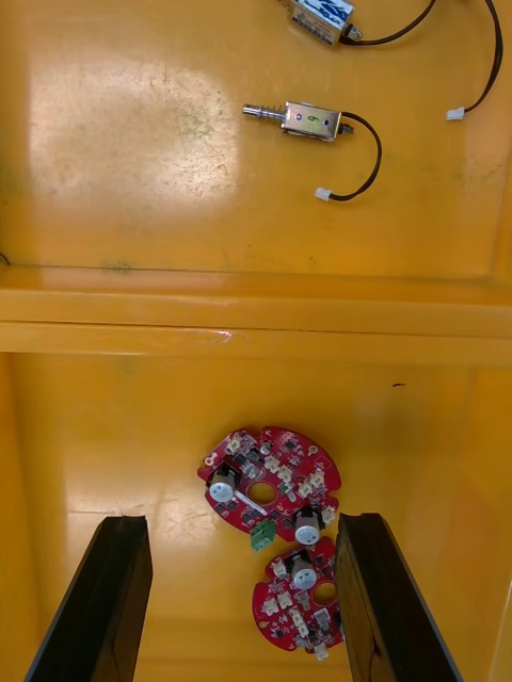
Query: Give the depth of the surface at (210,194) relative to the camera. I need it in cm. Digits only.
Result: 24.5
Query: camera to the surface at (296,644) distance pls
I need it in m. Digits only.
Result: 0.305
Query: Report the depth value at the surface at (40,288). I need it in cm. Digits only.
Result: 20.1
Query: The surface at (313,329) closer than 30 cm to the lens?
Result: yep
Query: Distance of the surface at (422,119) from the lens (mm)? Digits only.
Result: 233
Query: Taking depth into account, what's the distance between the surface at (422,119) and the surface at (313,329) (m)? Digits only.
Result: 0.141
